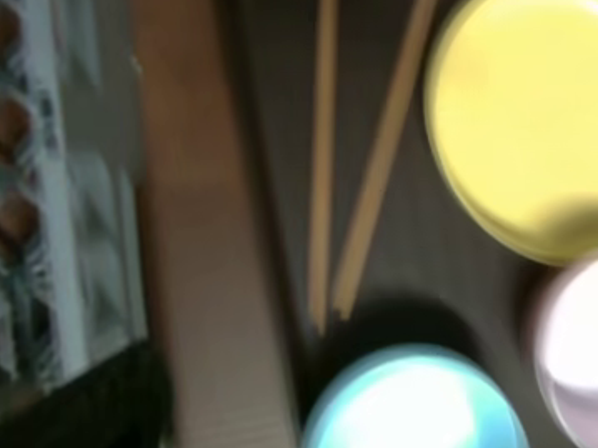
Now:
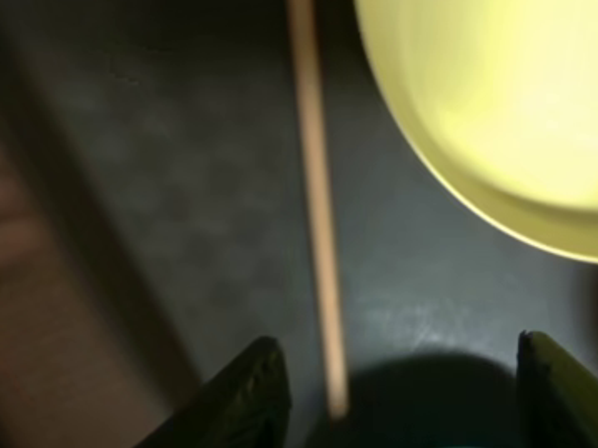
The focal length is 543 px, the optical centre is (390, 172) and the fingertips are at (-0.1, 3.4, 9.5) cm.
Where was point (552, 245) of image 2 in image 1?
[498, 237]
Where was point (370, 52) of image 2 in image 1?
[430, 132]
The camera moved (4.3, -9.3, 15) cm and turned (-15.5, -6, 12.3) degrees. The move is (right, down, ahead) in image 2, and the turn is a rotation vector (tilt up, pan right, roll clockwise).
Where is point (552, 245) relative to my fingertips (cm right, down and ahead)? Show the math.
In image 1: (498, 237)
Lens distortion: small
Corrected for the turn = (498, 237) rotated by (15.5, 6, -12.3) degrees = (556, 58)
Disparity in y = 58 − 245 = -187 px
Pixels from centre = 58 − 172 = -114 px
Depth = (focal length × move down − pixels from centre × move ahead) ÷ disparity = (543 × (-9.3) − (-114) × 15) ÷ (-187) = (-5049.9 − (-1710)) ÷ (-187) = -3339.9 ÷ (-187) = 17.9 cm
Right of the camera = (x − centre x) × depth ÷ focal length = (552 − 390) × 17.9 ÷ 543 = 5.3 cm
Down from the camera = (y − centre y) × depth ÷ focal length = (245 − 172) × 17.9 ÷ 543 = 2.4 cm
Offset = (right, down, depth) − fingertips = (5.3, 2.4, 17.9) − (-0.1, 3.4, 9.5) = (5.4, -1.0, 8.4) cm
Between the fingers? no
